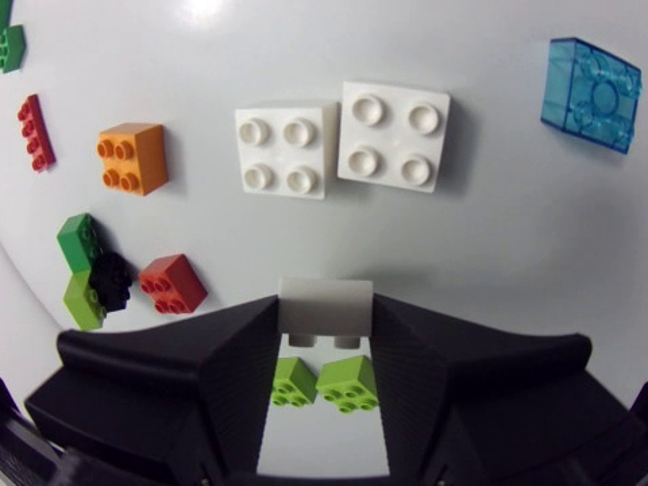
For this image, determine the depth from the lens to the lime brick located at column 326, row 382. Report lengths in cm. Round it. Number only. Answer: 17
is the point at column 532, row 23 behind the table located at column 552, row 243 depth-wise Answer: no
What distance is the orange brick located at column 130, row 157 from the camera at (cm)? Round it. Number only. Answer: 12
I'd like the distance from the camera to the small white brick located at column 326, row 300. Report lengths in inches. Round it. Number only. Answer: 4
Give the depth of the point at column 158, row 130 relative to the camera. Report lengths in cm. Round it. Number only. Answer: 12
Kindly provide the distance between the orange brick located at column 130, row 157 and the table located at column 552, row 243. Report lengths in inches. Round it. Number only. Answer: 8
